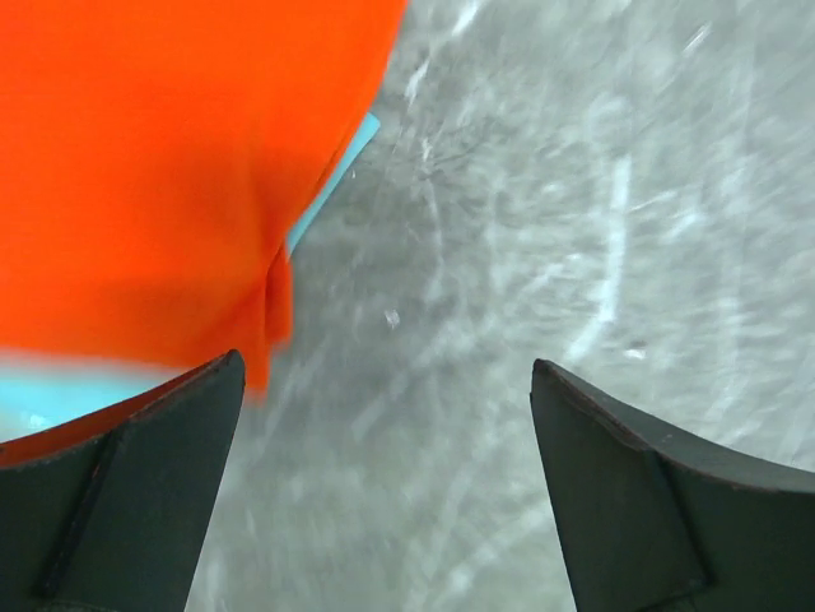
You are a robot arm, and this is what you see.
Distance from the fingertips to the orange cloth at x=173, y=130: 12.3 cm.
